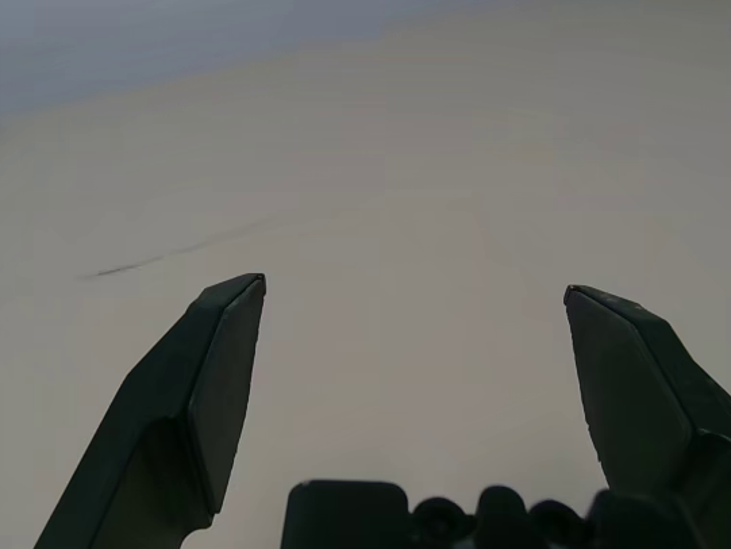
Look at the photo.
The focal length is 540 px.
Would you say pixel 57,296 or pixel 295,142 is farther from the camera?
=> pixel 295,142
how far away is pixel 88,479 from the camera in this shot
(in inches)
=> ~3 inches
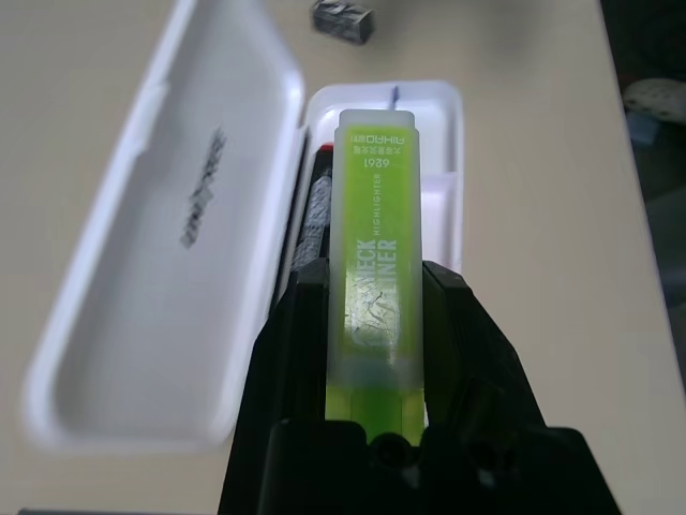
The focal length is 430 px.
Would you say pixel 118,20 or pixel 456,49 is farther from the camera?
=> pixel 118,20
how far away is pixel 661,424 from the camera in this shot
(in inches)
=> ~7 inches
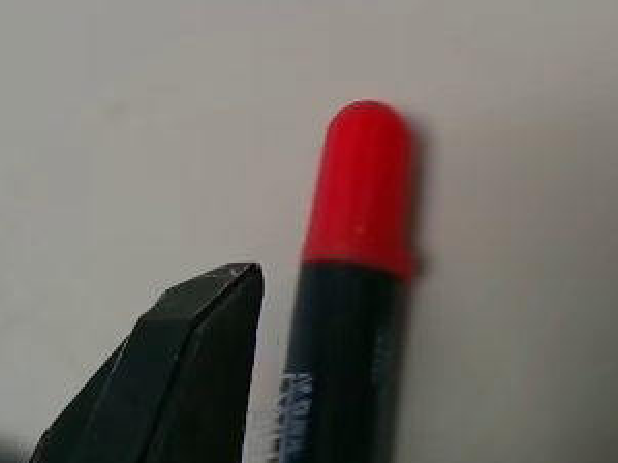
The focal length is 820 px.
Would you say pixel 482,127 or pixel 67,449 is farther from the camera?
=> pixel 482,127
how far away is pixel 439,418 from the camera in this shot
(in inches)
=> ~5 inches
